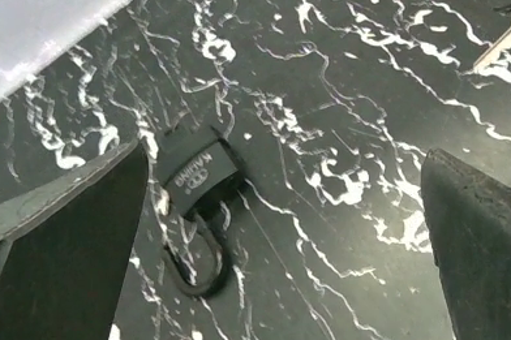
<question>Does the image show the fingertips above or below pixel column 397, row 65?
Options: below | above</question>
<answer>below</answer>
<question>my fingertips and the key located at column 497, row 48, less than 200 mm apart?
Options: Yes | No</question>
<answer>No</answer>
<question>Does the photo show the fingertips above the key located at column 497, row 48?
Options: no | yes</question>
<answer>no</answer>
